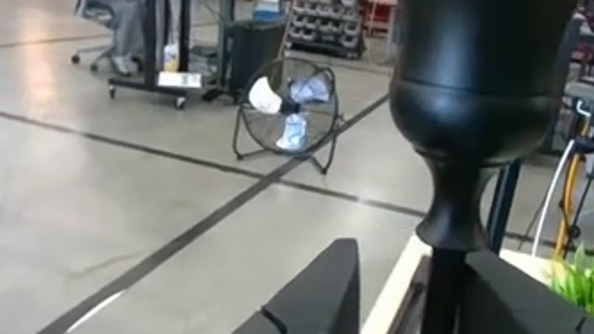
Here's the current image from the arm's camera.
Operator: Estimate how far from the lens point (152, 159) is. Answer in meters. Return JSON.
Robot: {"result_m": 3.23}
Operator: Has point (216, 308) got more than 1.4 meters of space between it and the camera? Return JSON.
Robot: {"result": true}
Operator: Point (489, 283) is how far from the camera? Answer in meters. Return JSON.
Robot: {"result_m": 0.08}
